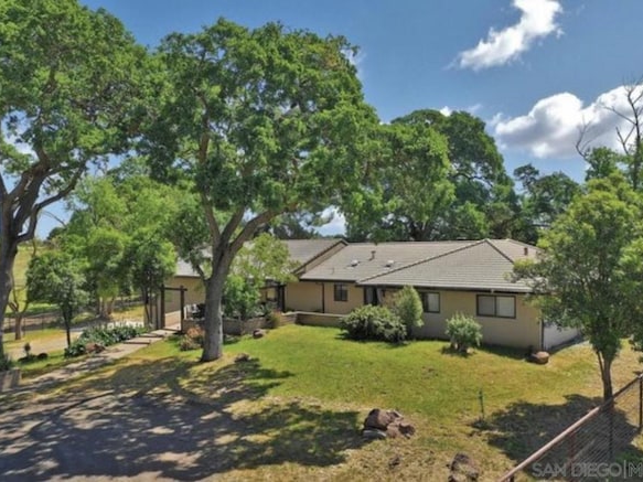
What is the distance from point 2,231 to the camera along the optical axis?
1820 cm

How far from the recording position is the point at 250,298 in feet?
82.1

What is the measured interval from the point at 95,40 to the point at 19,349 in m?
21.8

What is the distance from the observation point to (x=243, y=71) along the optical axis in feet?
49.3

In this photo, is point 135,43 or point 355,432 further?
point 135,43

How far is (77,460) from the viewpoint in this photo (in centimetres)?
1056

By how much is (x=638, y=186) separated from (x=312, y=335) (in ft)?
66.8

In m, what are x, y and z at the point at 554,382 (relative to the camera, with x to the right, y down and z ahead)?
(7.51, 4.56, 16.02)

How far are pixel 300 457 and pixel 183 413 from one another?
184 inches

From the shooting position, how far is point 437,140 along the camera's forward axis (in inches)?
638

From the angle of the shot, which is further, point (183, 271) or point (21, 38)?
point (183, 271)

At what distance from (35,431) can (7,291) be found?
8151 mm

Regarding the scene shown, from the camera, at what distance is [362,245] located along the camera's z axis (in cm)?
3357

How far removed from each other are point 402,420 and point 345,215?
6.74 metres

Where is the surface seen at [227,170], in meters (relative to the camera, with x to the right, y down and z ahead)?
(-2.74, -2.07, 14.39)

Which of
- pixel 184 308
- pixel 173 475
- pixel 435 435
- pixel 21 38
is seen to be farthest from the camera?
pixel 184 308

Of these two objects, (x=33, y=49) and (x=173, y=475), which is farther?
(x=33, y=49)

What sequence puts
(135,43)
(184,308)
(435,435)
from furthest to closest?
(184,308), (135,43), (435,435)

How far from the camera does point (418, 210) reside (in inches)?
686

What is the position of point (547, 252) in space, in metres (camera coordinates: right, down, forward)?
(6.10, 0.30, 13.38)

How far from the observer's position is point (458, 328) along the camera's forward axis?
19397 millimetres

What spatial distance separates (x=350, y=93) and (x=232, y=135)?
448 centimetres

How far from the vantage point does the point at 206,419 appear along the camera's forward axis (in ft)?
43.2
